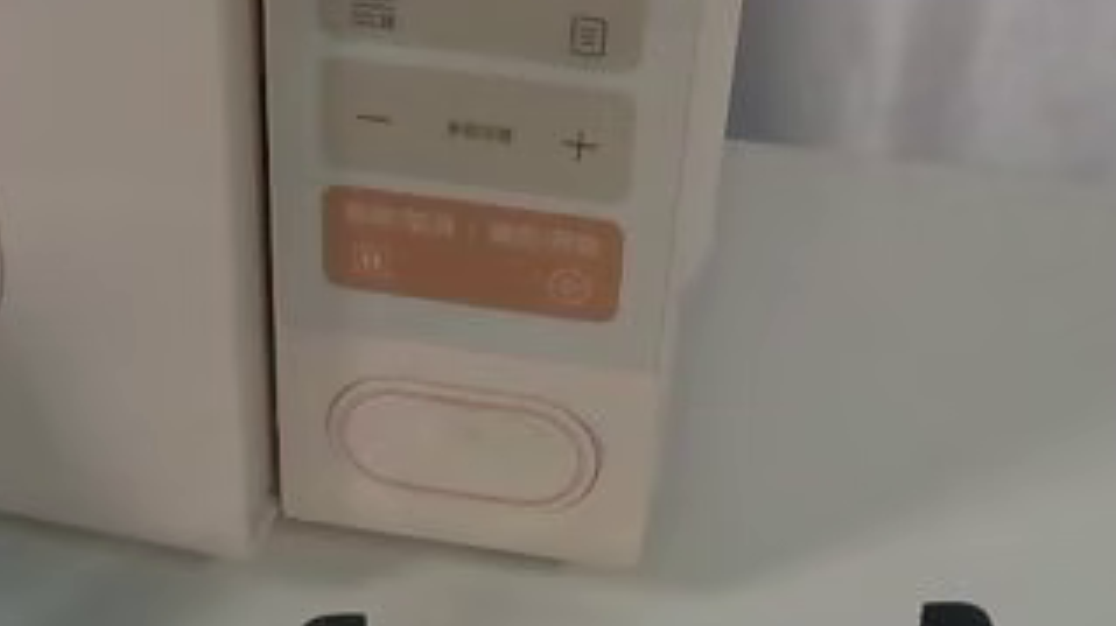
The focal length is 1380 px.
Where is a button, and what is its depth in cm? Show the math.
Pixel: (428, 438)
Edges: (332, 424), (598, 463)
Size in pixels = sqrt((598 - 332)**2 + (463 - 424)**2) = 269 px
Real size ~ 5.6 cm
Distance from the camera = focal length * real size / size in pixels = 1380 * 5.6 / 269 = 28.7 cm
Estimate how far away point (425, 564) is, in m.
0.311
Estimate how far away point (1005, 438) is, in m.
0.368
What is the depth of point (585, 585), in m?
0.310
